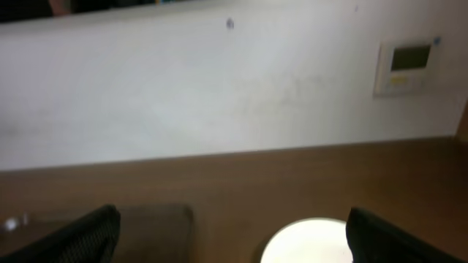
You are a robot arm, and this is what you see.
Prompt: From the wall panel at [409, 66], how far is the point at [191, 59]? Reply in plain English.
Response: Roughly 519 mm in a straight line.

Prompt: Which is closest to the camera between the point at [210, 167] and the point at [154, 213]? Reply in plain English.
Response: The point at [154, 213], it seems.

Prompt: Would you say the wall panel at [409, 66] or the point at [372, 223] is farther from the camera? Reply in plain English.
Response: The wall panel at [409, 66] is further.

